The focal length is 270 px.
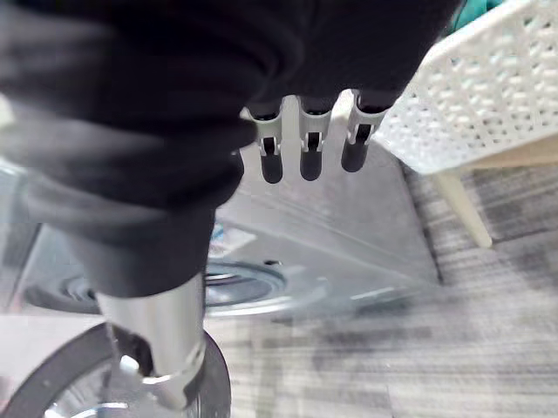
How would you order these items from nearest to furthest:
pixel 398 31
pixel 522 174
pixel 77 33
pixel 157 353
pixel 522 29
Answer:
pixel 77 33
pixel 398 31
pixel 157 353
pixel 522 29
pixel 522 174

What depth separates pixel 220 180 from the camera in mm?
65

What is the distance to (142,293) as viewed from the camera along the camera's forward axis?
7.3 centimetres

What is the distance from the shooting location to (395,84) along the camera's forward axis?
82mm

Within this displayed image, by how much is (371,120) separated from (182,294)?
11.7 centimetres

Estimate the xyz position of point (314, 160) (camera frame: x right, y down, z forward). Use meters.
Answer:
(0.031, -0.039, 0.173)

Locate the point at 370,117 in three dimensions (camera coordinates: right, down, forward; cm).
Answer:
(5.0, -5.0, 13.1)

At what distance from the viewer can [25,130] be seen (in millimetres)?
50

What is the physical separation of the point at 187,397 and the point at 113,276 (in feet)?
0.225

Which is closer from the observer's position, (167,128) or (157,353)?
(167,128)

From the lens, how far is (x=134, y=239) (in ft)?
0.202

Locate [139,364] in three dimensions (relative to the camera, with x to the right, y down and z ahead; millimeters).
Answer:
(-41, 47, 91)

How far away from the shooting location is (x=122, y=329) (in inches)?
3.21

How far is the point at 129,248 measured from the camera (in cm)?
6.3

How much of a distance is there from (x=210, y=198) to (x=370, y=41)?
0.176ft

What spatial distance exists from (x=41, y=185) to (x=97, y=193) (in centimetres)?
1.2

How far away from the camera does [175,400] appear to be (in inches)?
4.19

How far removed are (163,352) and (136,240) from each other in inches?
1.85

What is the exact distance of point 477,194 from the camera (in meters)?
0.566

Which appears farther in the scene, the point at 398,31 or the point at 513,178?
the point at 513,178

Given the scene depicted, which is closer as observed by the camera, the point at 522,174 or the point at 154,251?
the point at 154,251

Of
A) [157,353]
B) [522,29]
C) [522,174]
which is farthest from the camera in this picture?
[522,174]

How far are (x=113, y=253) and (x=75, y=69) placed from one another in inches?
1.48
